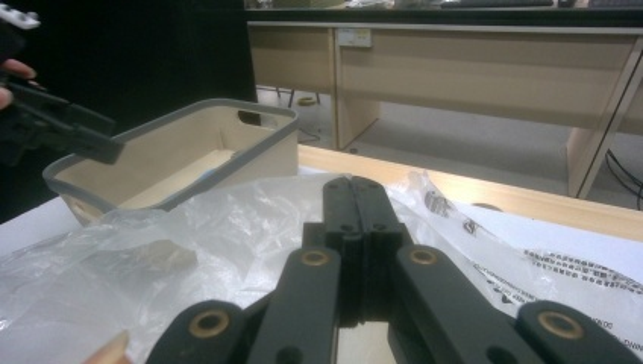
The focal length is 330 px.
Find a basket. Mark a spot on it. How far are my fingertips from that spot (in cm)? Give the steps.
Where the fingertips would meet: pixel (347, 201), depth ≈ 11.2 cm
Basket: pixel (258, 160), depth ≈ 39.2 cm
Ahead = object depth - fingertip depth = 39.2 - 11.2 = 28.0 cm
Right of the fingertips ≈ -8.3 cm
Down from the fingertips ≈ -3.3 cm
Distance = sqrt(ahead^2 + right^2 + down^2) = sqrt(28.0^2 + (-8.3)^2 + (-3.3)^2) = 29.4 cm
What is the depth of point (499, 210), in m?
0.426
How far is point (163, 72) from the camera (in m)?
1.052
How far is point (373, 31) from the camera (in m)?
1.539
